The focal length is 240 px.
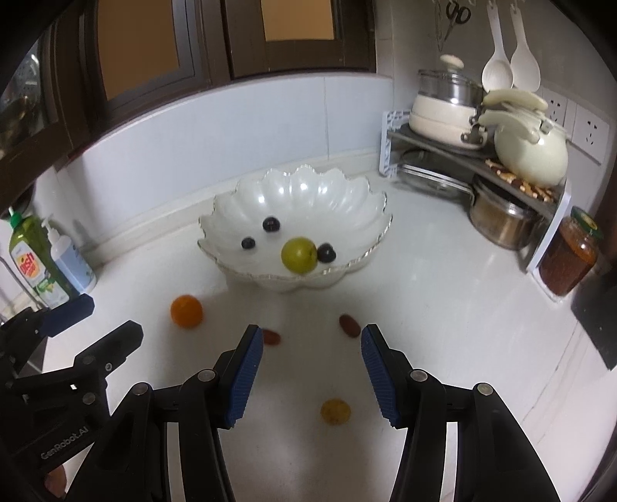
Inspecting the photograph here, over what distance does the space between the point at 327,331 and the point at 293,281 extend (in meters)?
0.075

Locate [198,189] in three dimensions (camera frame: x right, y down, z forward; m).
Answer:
(-0.233, -0.156, 0.431)

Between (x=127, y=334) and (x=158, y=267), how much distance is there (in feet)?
1.053

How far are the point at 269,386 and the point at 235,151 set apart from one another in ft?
1.357

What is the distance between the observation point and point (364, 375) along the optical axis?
0.229m

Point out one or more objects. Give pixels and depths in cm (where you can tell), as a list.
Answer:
- green plum [299,255]: 29.7 cm
- white scalloped bowl [231,208]: 39.0 cm
- jar [567,258]
- corner rack [481,162]: 31.4 cm
- dish soap bottle [34,263]

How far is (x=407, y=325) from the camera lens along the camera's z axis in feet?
0.872

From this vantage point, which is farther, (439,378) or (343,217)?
(343,217)

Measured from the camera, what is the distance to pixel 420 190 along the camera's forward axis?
0.490m

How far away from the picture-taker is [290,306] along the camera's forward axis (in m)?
0.300

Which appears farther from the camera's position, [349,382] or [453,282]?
[453,282]

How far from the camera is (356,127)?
48.0 cm

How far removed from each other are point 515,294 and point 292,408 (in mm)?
361

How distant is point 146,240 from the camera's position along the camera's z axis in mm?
425

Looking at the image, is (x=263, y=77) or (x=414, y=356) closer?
(x=414, y=356)

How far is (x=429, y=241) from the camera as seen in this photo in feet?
1.205

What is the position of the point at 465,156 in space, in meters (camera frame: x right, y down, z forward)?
(0.274, -0.196, 0.329)

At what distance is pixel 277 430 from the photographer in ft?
0.632
